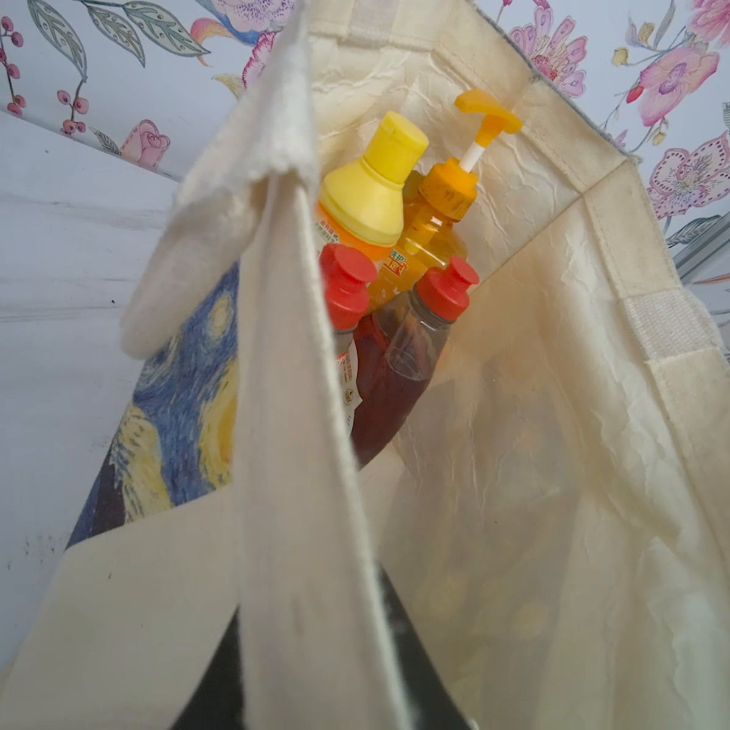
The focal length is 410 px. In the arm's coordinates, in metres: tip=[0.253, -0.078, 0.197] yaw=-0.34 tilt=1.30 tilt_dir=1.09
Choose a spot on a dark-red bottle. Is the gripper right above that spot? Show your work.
Dark-red bottle: pixel (401, 336)
Spot straight below the gripper: (153, 708)
Offset right in the image ≈ 0.065 m
Offset up in the image ≈ 0.141 m
Image right, in the arm's axes = (cos(yaw), sin(yaw)) = (cos(-0.34), sin(-0.34)) = (0.943, -0.333)
Image up, in the arm's axes = (-sin(yaw), cos(yaw)) = (0.333, 0.943)
Move = offset right * image right + offset up * image up = 0.065 * (0.943, -0.333) + 0.141 * (0.333, 0.943) = (0.108, 0.111) m
Target = tip + move = (0.253, -0.078) + (0.108, 0.111) = (0.361, 0.033) m
Distance to move = sqrt(0.108^2 + 0.111^2) = 0.155 m
Lined up (within 0.02 m)? 0.155 >= 0.02, so no
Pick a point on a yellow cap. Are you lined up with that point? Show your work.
Yellow cap: pixel (361, 196)
Spot straight below the gripper: (153, 708)
Offset right in the image ≈ 0.015 m
Offset up in the image ≈ 0.176 m
Image right, in the arm's axes = (cos(yaw), sin(yaw)) = (cos(-0.34), sin(-0.34)) = (0.943, -0.333)
Image up, in the arm's axes = (-sin(yaw), cos(yaw)) = (0.333, 0.943)
Move = offset right * image right + offset up * image up = 0.015 * (0.943, -0.333) + 0.176 * (0.333, 0.943) = (0.073, 0.161) m
Target = tip + move = (0.253, -0.078) + (0.073, 0.161) = (0.326, 0.083) m
Distance to move = sqrt(0.073^2 + 0.161^2) = 0.177 m
Lined up (within 0.02 m)? 0.177 >= 0.02, so no
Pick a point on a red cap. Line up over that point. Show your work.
Red cap: pixel (442, 287)
Spot straight below the gripper: (153, 708)
Offset right in the image ≈ 0.069 m
Offset up in the image ≈ 0.146 m
Image right, in the arm's axes = (cos(yaw), sin(yaw)) = (cos(-0.34), sin(-0.34)) = (0.943, -0.333)
Image up, in the arm's axes = (-sin(yaw), cos(yaw)) = (0.333, 0.943)
Move = offset right * image right + offset up * image up = 0.069 * (0.943, -0.333) + 0.146 * (0.333, 0.943) = (0.114, 0.115) m
Target = tip + move = (0.253, -0.078) + (0.114, 0.115) = (0.367, 0.037) m
Distance to move = sqrt(0.114^2 + 0.115^2) = 0.162 m
Lined up already (within 0.02 m)? 0.162 >= 0.02, so no
